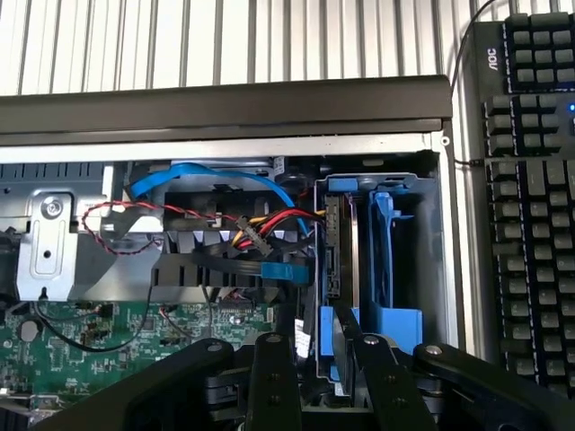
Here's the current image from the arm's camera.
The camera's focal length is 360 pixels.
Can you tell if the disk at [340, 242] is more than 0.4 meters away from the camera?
no
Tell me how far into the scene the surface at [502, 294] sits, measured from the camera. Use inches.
approx. 12.4 inches
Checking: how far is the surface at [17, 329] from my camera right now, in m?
approx. 0.359 meters
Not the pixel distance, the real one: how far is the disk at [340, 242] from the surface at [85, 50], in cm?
approx. 41.1 centimeters
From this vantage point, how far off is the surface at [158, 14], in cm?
approx. 42.3 centimeters
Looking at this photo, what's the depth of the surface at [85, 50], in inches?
approx. 16.6 inches
